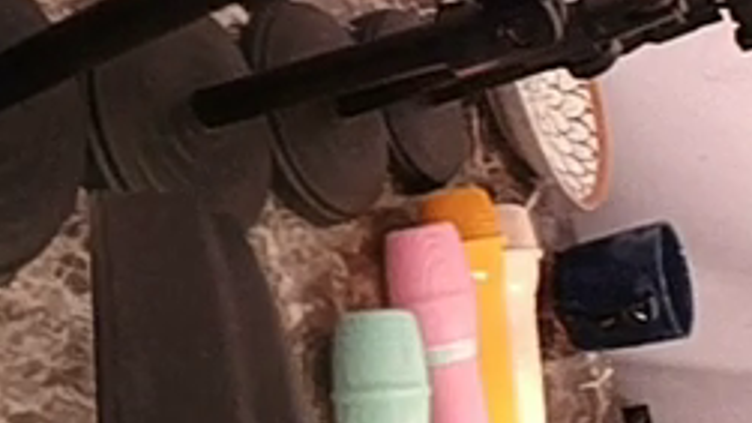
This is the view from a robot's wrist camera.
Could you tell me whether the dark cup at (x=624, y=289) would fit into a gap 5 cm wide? Nope
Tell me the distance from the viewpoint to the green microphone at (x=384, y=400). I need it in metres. About 0.442 m
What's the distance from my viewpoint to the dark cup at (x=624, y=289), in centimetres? About 70.2 cm
